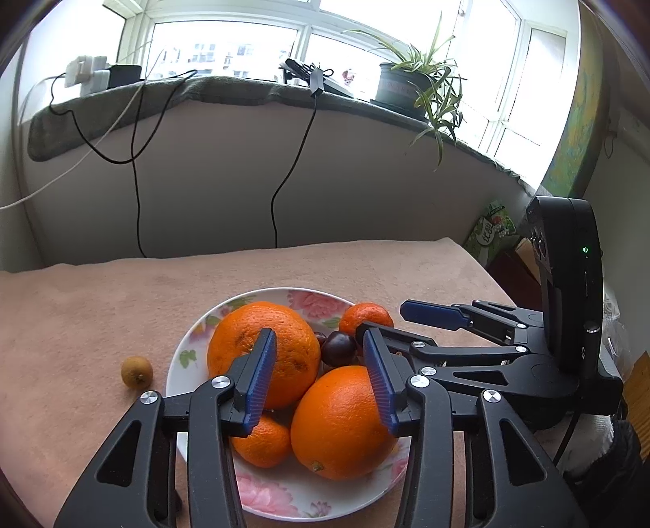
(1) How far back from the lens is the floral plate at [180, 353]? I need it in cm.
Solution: 14.3 centimetres or so.
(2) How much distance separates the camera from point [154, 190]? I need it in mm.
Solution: It's 301 millimetres away.
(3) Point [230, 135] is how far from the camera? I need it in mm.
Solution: Estimated at 305 millimetres.
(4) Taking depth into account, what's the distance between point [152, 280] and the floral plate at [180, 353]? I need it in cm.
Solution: That's roughly 11.5 centimetres.
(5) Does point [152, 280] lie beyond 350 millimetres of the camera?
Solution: no
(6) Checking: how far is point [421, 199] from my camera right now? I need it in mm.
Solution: That's 546 millimetres.
